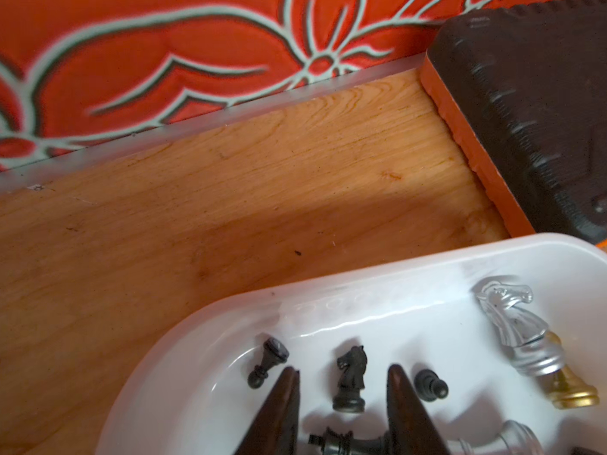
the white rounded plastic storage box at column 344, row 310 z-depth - 16 cm.
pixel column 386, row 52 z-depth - 28 cm.
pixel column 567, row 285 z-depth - 15 cm.
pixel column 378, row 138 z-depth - 23 cm.
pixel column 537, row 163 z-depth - 17 cm.
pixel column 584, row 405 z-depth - 14 cm.
